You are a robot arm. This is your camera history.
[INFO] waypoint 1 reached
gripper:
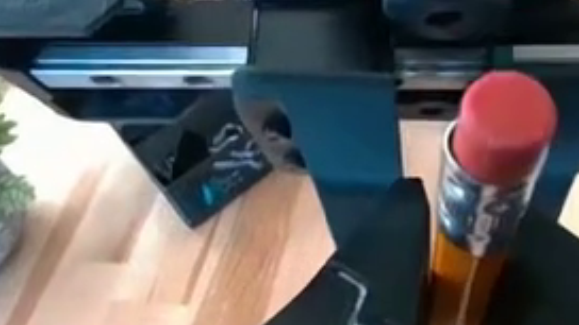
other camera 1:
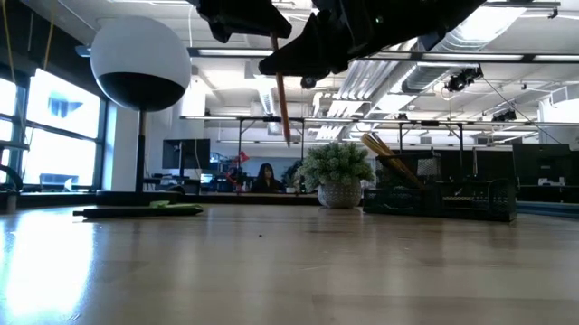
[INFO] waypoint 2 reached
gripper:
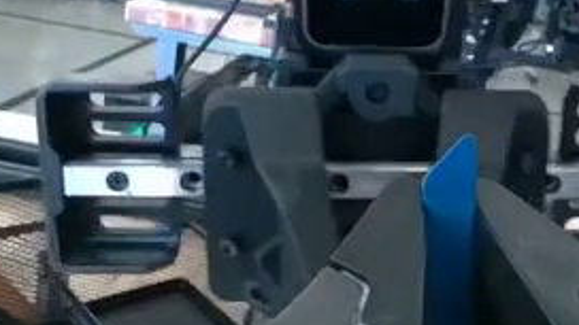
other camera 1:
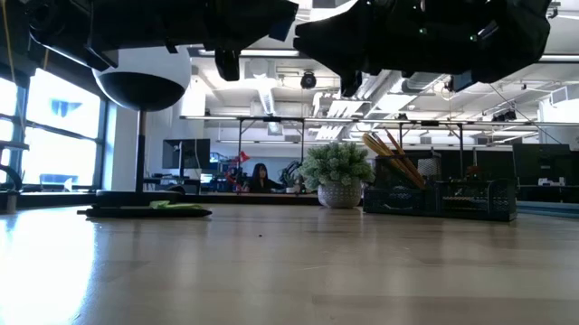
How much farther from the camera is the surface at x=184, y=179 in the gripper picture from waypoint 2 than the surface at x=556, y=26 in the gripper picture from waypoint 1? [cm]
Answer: 8.6 centimetres
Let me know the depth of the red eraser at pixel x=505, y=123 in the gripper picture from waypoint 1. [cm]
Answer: Around 6.1 centimetres
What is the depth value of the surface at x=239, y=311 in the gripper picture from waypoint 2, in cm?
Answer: Around 49.7 centimetres
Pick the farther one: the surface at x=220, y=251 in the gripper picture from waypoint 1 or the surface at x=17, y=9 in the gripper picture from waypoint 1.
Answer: The surface at x=220, y=251 in the gripper picture from waypoint 1
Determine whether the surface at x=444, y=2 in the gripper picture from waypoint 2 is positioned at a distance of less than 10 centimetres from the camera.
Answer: No
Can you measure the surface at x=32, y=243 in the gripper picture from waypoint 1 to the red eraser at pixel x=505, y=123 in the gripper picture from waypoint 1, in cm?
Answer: Around 42.0 centimetres
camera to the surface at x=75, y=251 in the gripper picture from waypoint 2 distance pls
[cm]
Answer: Around 21.2 centimetres
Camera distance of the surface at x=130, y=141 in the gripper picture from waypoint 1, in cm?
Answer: Around 42.3 centimetres
